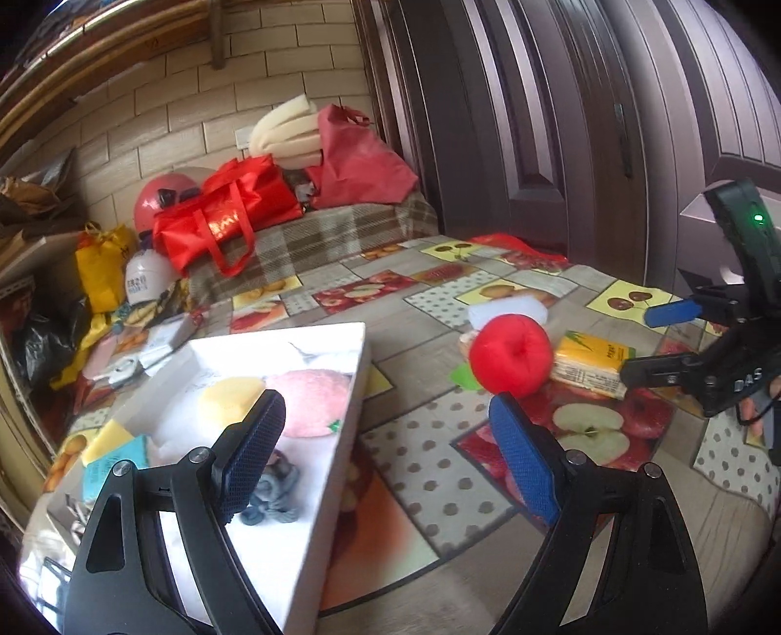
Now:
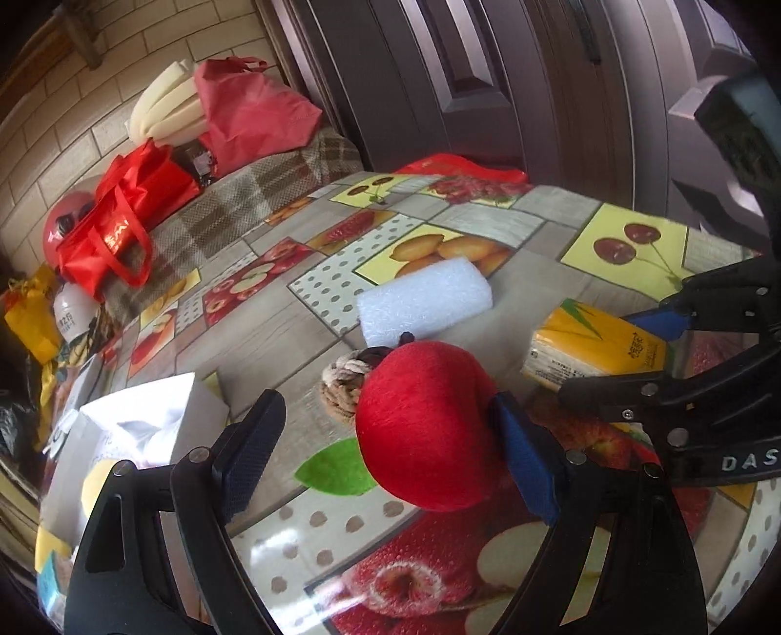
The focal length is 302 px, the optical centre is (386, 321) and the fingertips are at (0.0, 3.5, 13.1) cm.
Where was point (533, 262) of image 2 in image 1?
[570, 305]
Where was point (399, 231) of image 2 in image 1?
[483, 280]
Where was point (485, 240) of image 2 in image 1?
[541, 291]
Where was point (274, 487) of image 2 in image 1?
[420, 394]
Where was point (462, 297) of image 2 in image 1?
[532, 314]
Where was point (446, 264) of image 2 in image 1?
[522, 297]
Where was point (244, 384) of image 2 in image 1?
[384, 345]
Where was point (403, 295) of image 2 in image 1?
[500, 306]
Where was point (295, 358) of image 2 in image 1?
[422, 336]
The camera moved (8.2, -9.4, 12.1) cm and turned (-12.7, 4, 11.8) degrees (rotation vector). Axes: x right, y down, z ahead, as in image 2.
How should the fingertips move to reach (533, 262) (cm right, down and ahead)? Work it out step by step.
Match in image 1: (570, 305)
Lens distortion: too large to triangulate
Estimated depth ≈ 21.4 cm
Right of the camera ≈ 11.6 cm
Down from the camera ≈ -4.6 cm
Offset = (right, down, depth) − fingertips = (11.6, -4.6, 21.4) − (0.0, 3.5, 13.1) = (11.6, -8.1, 8.3) cm
Between the fingers? no
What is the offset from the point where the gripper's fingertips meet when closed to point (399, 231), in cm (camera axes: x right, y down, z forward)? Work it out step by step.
Match in image 1: (483, 280)
Lens distortion: too large to triangulate
Estimated depth ≈ 32.4 cm
Right of the camera ≈ 1.5 cm
Down from the camera ≈ -10.0 cm
Offset = (right, down, depth) − fingertips = (1.5, -10.0, 32.4) − (0.0, 3.5, 13.1) = (1.5, -13.5, 19.3) cm
Between the fingers? no
